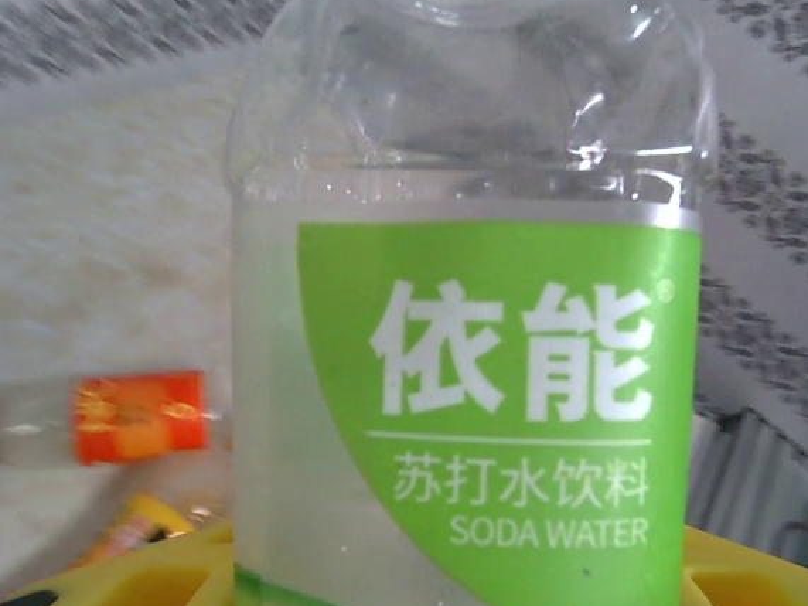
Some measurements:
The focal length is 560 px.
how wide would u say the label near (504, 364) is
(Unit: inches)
About 1.4 in
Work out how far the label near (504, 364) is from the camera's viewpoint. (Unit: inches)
About 2.0 in
